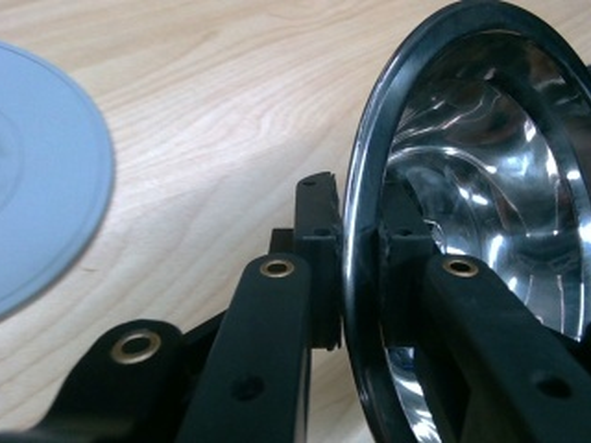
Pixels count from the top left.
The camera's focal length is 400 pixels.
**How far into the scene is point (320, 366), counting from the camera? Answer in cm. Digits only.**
20.1

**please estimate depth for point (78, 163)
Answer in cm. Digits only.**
20.9

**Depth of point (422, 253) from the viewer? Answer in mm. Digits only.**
83

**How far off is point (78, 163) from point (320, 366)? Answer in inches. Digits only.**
6.3

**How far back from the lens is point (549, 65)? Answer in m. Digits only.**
0.152

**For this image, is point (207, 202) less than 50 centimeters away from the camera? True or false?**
true

